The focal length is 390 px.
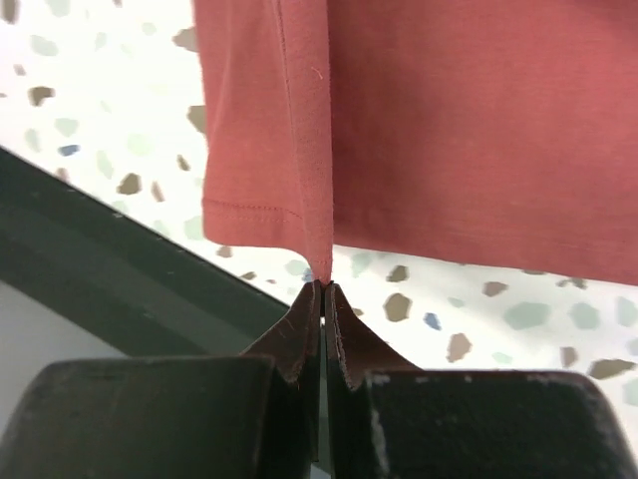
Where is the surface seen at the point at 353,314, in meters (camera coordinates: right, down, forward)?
(0.007, 0.019, 0.108)

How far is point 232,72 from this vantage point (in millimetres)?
183

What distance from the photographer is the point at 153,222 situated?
9.62 inches

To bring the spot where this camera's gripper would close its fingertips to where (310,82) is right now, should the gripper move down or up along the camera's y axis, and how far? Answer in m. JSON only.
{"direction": "up", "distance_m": 0.071}

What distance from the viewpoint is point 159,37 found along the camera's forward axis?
0.646ft

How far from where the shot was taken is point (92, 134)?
23.2 cm

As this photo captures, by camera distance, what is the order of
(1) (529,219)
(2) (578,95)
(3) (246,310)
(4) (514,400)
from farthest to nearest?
(3) (246,310) > (1) (529,219) > (2) (578,95) > (4) (514,400)

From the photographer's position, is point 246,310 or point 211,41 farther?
point 246,310

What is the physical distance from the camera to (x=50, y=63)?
22.1 centimetres

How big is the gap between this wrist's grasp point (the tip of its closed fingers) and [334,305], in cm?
3.4

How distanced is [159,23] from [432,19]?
0.435 feet

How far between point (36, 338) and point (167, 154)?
0.22 meters

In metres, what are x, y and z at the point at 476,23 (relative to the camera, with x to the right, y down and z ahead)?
(0.061, -0.090, 0.158)

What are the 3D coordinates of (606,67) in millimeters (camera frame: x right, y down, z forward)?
(109, -70, 151)

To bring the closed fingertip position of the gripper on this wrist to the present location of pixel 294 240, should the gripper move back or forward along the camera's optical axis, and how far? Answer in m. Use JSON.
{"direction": "forward", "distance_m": 0.059}

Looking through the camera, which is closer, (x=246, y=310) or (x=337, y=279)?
(x=337, y=279)

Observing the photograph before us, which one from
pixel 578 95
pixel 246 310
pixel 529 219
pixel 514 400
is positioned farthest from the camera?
pixel 246 310

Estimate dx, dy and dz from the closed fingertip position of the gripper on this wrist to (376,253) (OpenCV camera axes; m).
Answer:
(0.028, -0.014, 0.061)

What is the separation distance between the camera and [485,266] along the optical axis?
0.20m

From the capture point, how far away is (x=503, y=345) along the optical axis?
8.28 inches

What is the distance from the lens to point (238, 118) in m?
0.19

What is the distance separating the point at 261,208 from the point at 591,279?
16.6 centimetres

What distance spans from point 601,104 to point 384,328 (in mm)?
149

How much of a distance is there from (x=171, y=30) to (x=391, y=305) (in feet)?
0.60

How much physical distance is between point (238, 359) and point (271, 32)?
174mm

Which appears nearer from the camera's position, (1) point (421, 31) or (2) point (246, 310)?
(1) point (421, 31)

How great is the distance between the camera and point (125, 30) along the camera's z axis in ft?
0.66
